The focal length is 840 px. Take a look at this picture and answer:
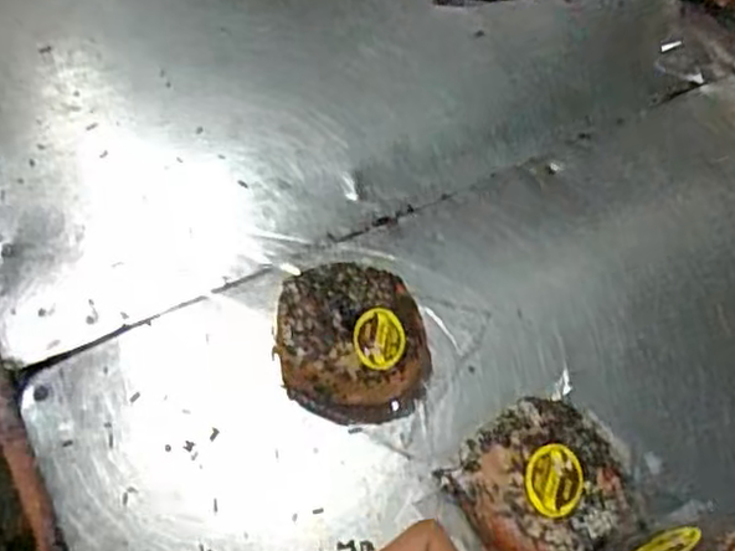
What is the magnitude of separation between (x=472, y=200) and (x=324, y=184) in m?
0.111

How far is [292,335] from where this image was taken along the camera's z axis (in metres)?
0.504

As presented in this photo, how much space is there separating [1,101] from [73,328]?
9.87 inches

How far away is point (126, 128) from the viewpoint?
0.653 metres

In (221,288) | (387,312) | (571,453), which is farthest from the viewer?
(221,288)

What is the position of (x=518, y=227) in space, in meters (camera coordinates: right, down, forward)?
(0.110, -0.035, 0.613)

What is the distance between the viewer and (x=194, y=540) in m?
0.477

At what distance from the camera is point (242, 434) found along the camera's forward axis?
0.509 metres

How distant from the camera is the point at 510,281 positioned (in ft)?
1.921

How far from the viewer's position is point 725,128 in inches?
26.26

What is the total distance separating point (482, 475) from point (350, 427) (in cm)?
9.2

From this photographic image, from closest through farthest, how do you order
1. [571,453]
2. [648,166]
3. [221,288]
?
1. [571,453]
2. [221,288]
3. [648,166]

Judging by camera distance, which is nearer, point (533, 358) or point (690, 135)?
point (533, 358)

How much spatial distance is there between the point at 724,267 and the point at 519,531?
0.293m

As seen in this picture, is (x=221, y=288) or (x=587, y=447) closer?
(x=587, y=447)

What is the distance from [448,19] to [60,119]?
13.04 inches

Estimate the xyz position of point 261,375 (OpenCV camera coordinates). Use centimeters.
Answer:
(-6.6, 6.3, 52.8)

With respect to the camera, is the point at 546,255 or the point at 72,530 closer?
the point at 72,530

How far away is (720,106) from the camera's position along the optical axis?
2.229 ft

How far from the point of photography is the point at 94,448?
0.510m

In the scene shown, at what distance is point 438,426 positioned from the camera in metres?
0.524

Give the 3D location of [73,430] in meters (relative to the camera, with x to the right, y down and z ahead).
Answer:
(-0.179, 0.094, 0.517)

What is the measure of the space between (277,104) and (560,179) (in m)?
0.230
